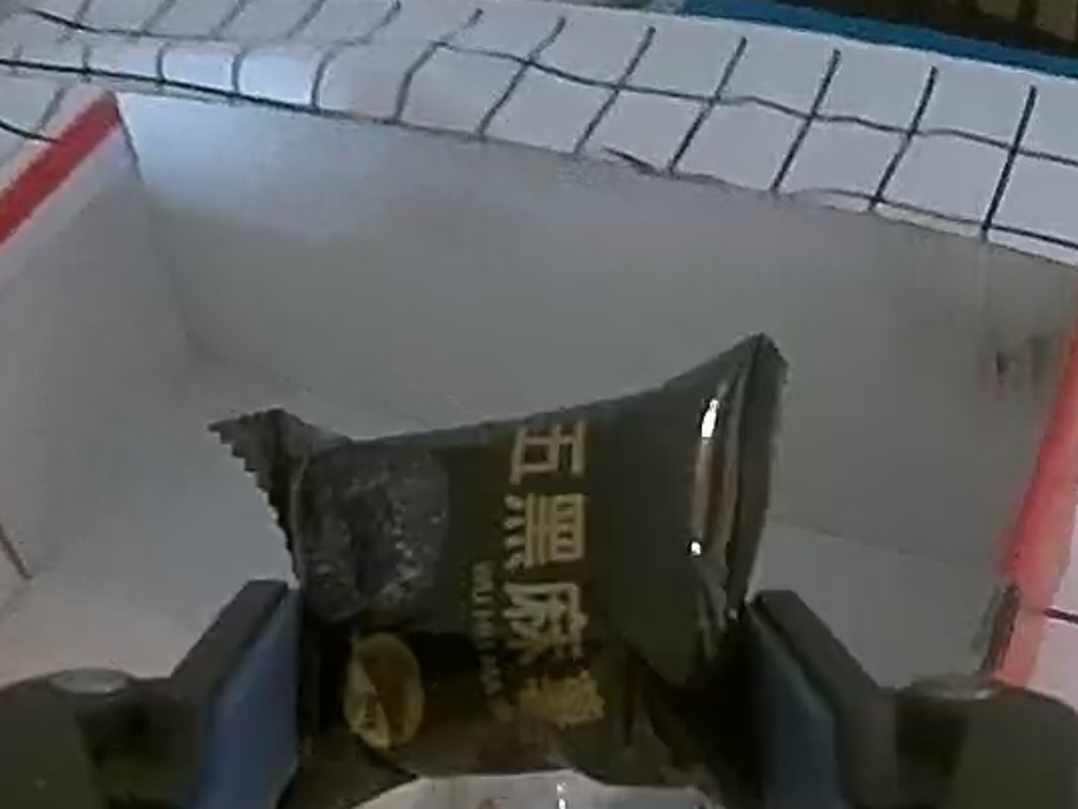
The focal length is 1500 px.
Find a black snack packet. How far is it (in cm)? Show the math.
Pixel: (517, 592)
Edge pixels: (503, 421), (555, 767)
Size in the image = √((555 - 503)² + (767 - 421)²) = 350 px
Actual size ≈ 3.2 cm
Distance from the camera = focal length · actual size / size in the image = 1500 · 3.2 / 350 = 13.7 cm
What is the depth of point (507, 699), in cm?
12.7
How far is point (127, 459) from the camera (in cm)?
44.0
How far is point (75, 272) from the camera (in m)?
0.41
